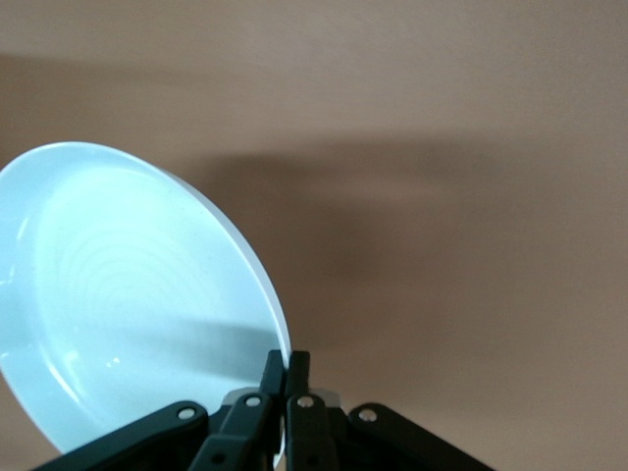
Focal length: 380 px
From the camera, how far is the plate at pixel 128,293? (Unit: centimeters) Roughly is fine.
19 centimeters
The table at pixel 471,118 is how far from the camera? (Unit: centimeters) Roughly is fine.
29 centimeters
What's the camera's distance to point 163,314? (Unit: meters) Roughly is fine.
0.19 meters
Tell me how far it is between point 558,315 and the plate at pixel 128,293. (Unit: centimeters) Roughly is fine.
35 centimeters
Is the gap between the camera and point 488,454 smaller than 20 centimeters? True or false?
false
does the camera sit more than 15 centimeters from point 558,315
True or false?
true
